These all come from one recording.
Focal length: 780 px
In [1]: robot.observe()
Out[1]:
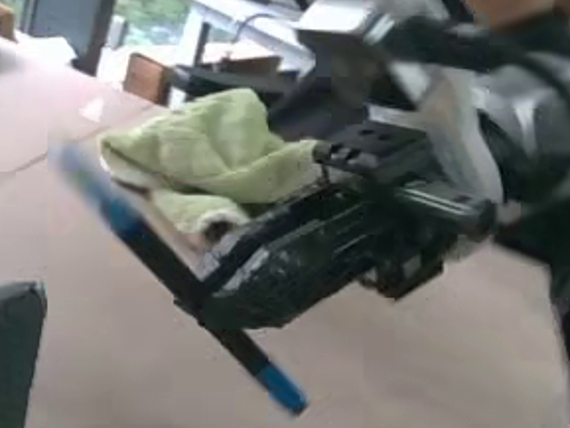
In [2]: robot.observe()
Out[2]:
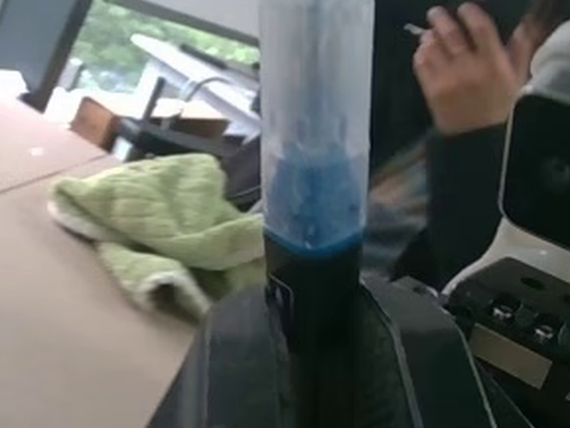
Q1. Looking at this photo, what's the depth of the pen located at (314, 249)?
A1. 3 inches

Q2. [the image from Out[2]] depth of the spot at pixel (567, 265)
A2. 7 inches

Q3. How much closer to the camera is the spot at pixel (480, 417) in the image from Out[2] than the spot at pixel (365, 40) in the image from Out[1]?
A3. 8 inches

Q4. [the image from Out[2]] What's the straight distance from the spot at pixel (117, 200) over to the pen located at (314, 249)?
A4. 17 inches

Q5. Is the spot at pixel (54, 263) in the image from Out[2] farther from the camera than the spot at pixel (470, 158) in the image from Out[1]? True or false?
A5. True

